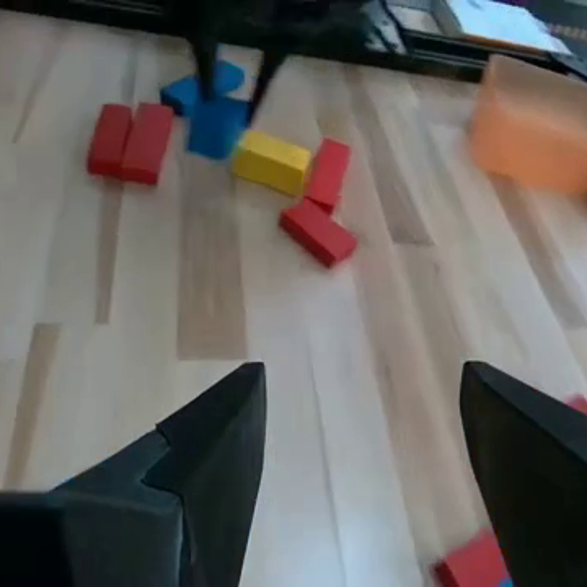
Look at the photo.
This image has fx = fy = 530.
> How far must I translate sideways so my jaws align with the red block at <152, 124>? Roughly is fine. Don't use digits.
fifteen centimetres left
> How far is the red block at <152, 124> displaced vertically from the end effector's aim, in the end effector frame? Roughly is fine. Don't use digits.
three centimetres up
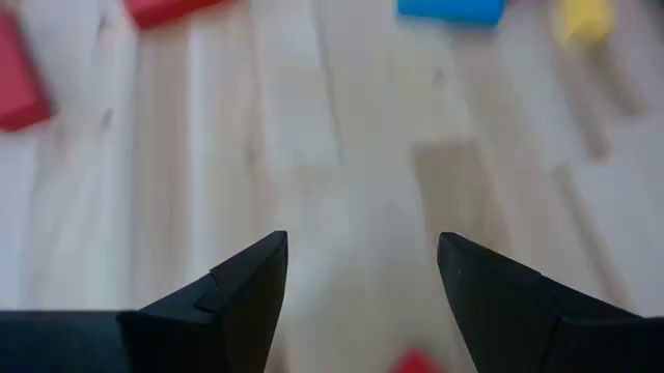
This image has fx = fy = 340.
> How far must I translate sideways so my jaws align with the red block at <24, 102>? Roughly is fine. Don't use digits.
nineteen centimetres left
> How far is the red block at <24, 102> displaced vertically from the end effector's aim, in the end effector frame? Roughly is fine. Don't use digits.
four centimetres up
